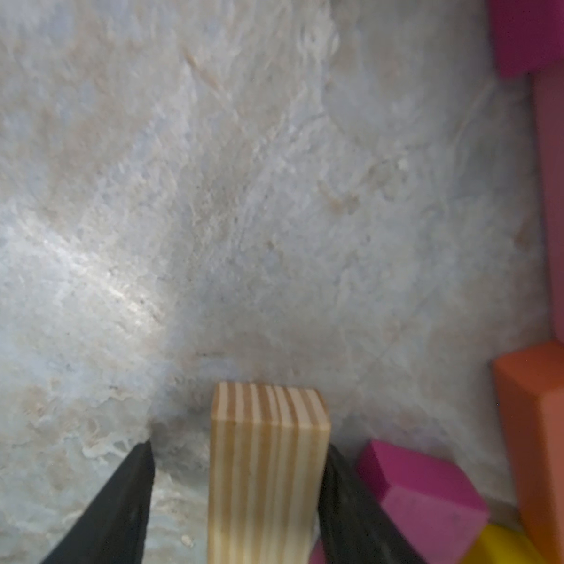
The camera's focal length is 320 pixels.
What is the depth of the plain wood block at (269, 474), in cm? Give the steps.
True size ≈ 2.8 cm
Edge pixels: (210, 472), (321, 477)
Apparent size = √((321 - 210)² + (477 - 472)²) = 111 px
Distance from the camera = focal length × true size / apparent size = 320 × 2.8 / 111 = 8.1 cm
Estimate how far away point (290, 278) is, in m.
0.08
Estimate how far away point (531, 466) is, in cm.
8.2
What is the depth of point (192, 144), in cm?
7.5
